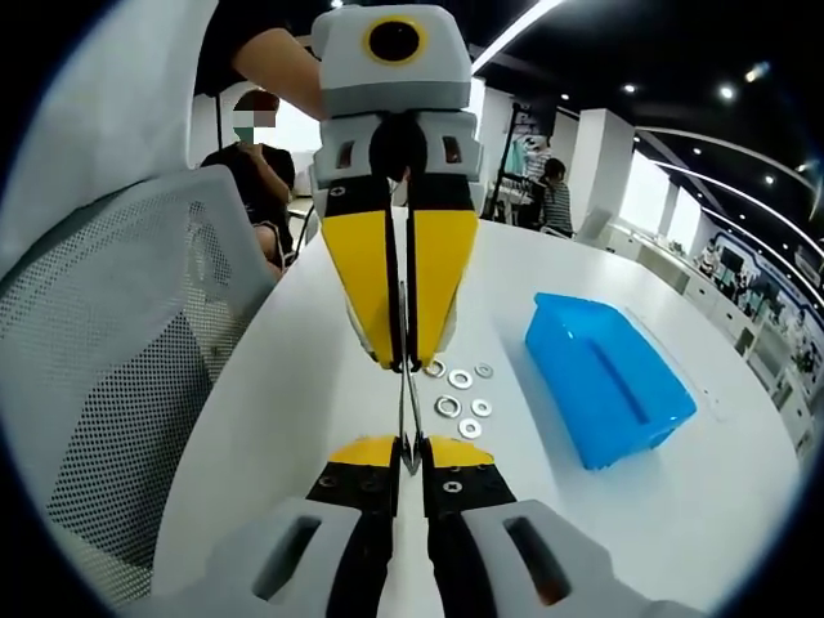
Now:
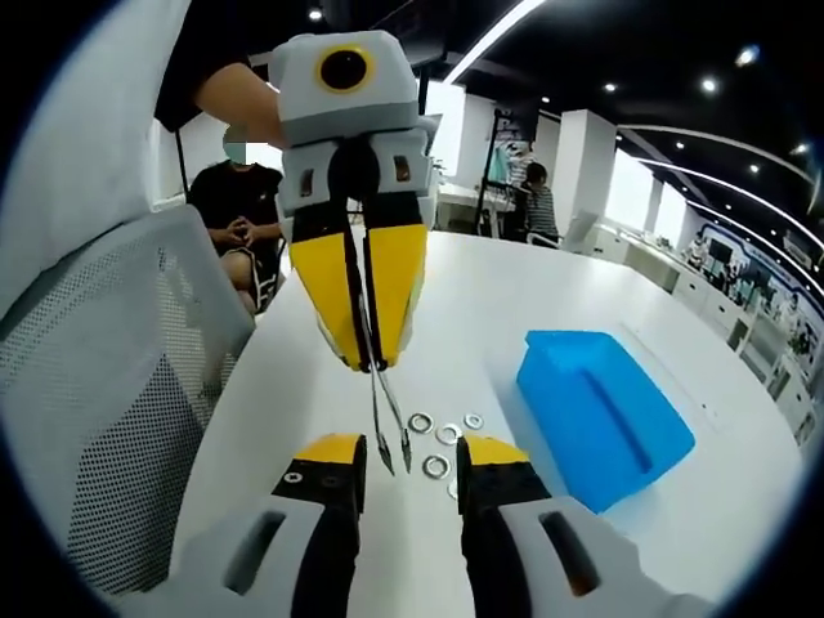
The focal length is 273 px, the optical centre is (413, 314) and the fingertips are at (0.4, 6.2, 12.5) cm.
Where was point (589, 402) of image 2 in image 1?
[595, 370]
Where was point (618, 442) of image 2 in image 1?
[622, 408]
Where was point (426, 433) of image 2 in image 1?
[438, 377]
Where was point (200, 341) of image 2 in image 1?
[221, 297]
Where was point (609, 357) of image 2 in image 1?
[615, 328]
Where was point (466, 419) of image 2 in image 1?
[477, 367]
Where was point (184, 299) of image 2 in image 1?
[210, 255]
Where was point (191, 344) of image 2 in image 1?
[211, 299]
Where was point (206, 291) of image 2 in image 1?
[233, 251]
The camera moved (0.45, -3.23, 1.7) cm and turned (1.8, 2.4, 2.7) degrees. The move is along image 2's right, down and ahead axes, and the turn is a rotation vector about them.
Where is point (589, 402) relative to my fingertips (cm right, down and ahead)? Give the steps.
Match in image 1: (595, 370)
Lens distortion: too large to triangulate
Depth by eye ≈ 22.4 cm
Right of the camera ≈ 17.8 cm
Down from the camera ≈ 8.9 cm
Offset = (right, down, depth) - fingertips = (17.8, 8.9, 22.4) - (0.4, 6.2, 12.5) = (17.4, 2.7, 9.9) cm
Would the fingertips close on that exact spot? no
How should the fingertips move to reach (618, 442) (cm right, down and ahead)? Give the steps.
Match in image 1: (622, 408)
Lens distortion: too large to triangulate
Depth by eye ≈ 17.7 cm
Right of the camera ≈ 18.9 cm
Down from the camera ≈ 11.8 cm
Offset = (right, down, depth) - fingertips = (18.9, 11.8, 17.7) - (0.4, 6.2, 12.5) = (18.5, 5.6, 5.2) cm
Would the fingertips close on that exact spot? no
